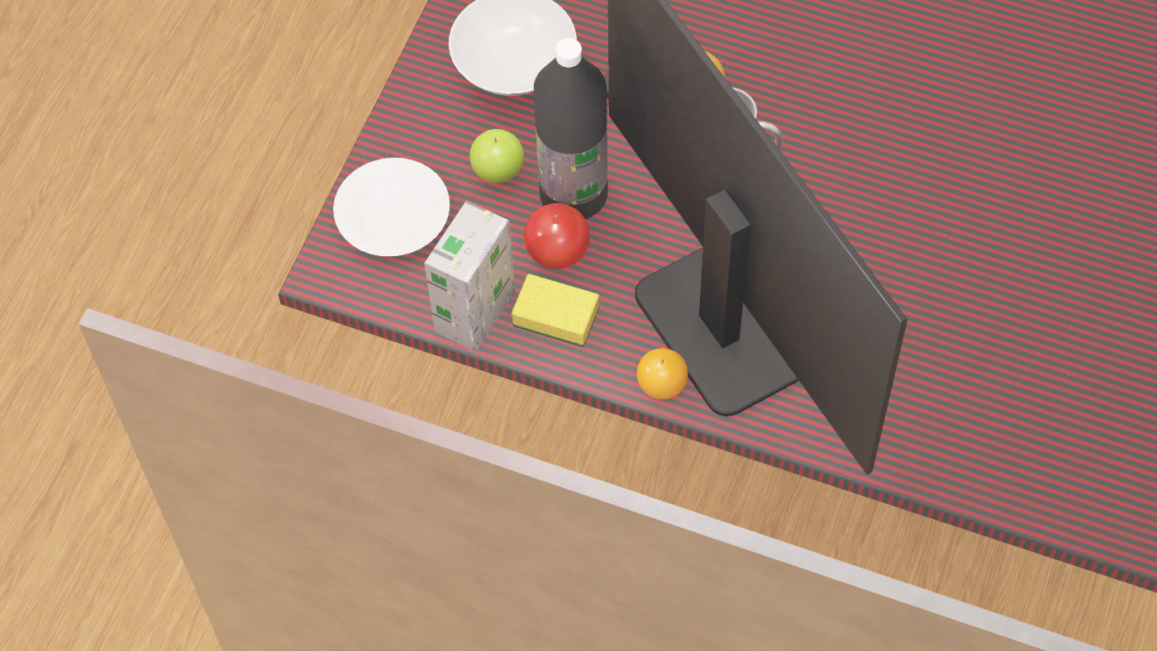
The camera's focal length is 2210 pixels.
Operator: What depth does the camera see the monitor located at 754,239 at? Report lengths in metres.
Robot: Approximately 2.51 m.
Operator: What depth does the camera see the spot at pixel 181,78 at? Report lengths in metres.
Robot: Approximately 4.04 m.
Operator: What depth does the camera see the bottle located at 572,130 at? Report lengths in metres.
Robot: Approximately 2.65 m.
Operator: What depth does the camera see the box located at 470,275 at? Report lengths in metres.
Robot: Approximately 2.60 m.
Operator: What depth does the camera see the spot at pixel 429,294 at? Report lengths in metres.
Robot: Approximately 2.67 m.
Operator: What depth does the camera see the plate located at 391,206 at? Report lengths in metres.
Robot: Approximately 2.84 m.
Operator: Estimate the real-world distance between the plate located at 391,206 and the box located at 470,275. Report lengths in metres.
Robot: Approximately 0.29 m.
